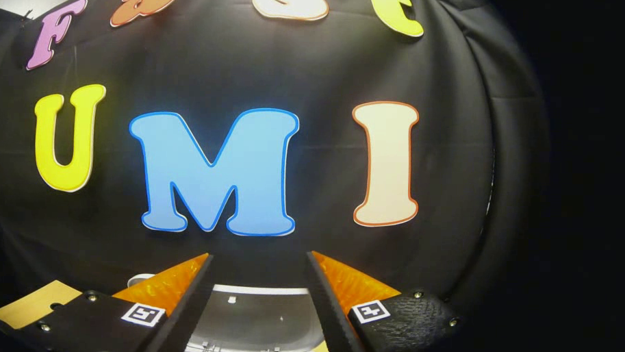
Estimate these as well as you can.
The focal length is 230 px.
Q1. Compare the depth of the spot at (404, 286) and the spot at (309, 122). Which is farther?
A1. spot at (404, 286)

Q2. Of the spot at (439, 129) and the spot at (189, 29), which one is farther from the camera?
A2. spot at (439, 129)

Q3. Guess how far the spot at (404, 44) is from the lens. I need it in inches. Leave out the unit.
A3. 17.5

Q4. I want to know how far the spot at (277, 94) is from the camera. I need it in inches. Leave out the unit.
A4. 15.4

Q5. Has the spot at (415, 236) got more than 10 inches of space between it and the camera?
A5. yes

